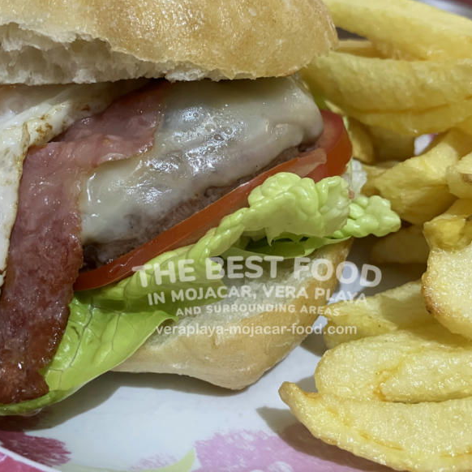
What's the camera depth reading for the tomato slice at (233, 200)? 22.7 cm
From the top bun at (86, 0), how far is the burger at (89, 161)? 3.6 cm
